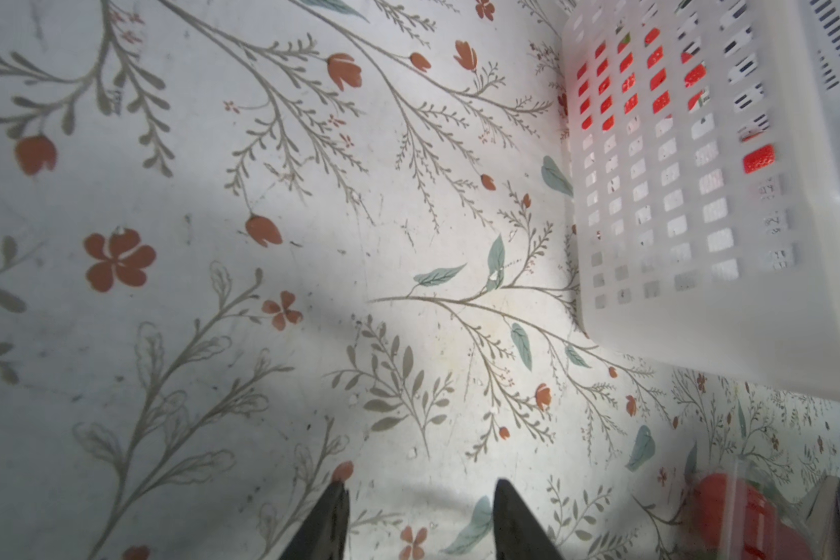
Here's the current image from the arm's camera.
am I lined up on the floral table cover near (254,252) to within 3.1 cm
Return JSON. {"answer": false}
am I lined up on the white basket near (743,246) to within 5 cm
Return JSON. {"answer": false}
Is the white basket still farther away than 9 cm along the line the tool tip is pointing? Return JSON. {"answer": false}
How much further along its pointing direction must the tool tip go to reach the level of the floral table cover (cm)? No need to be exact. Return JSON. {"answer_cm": 5}
